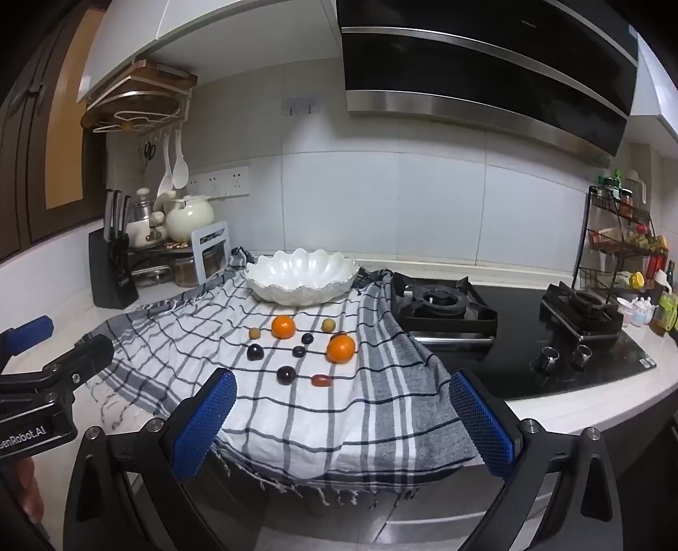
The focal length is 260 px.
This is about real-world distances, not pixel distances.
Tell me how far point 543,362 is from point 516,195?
535mm

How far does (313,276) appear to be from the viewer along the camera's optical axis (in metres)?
0.727

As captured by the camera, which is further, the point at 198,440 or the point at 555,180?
the point at 555,180

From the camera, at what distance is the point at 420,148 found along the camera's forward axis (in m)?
0.622

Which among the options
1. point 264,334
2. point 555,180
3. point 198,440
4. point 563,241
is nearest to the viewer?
point 198,440

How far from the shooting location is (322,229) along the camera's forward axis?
2.476ft

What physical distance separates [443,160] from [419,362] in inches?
22.03

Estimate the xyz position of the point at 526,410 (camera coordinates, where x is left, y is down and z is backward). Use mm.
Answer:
(-268, 174, -283)

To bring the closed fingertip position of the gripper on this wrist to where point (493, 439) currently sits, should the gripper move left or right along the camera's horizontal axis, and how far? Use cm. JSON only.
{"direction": "right", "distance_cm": 5.1}

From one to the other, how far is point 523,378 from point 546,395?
5.4 cm

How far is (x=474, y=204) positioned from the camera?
2.177ft

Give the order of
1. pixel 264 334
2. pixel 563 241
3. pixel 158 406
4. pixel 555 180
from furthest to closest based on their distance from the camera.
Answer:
pixel 563 241 > pixel 555 180 > pixel 264 334 > pixel 158 406

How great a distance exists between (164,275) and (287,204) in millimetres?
496

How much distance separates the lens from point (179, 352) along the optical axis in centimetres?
40.7

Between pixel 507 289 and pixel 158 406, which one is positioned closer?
pixel 158 406

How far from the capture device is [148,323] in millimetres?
481

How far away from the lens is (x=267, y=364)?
39.8 cm

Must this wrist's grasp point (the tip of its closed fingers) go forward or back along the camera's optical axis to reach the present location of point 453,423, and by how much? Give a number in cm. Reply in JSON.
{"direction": "forward", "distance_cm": 13.5}

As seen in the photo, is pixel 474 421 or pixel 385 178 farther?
pixel 385 178

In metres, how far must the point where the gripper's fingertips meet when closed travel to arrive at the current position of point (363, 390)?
0.224

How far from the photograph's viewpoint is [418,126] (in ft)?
1.955

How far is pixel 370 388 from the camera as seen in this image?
13.30 inches

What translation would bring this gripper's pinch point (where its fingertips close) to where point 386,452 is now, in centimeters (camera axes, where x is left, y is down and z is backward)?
(-4.8, 14.6, -12.3)

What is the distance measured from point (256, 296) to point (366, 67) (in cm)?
61.4

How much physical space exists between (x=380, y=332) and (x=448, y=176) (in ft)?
1.615

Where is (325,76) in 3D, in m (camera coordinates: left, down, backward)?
(0.051, -0.615, -0.557)

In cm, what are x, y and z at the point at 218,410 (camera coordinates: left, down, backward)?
(5.1, 4.8, -8.9)
